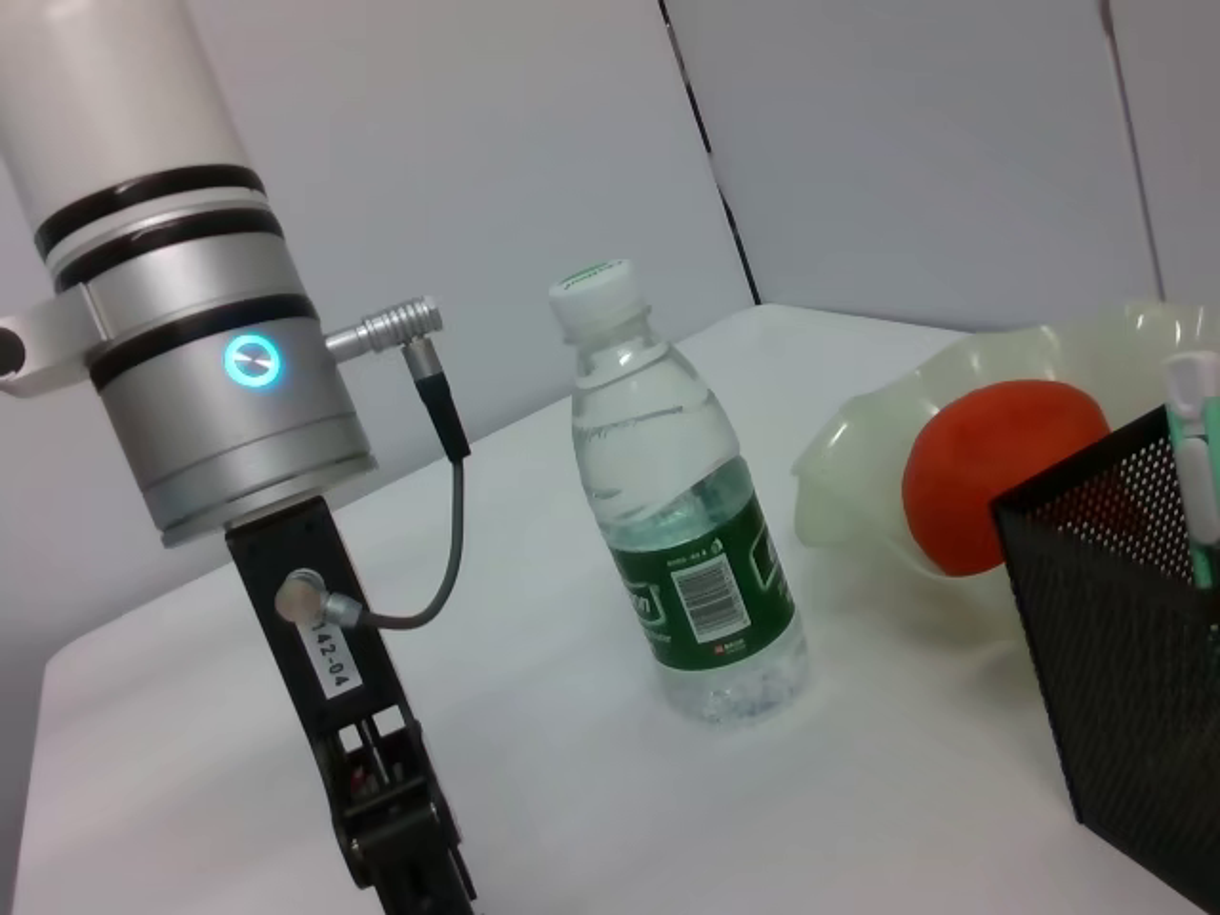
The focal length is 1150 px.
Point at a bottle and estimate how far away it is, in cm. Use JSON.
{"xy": [685, 570], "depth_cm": 41.1}
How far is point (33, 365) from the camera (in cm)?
27.9
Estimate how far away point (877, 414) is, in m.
0.53
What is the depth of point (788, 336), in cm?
85.6
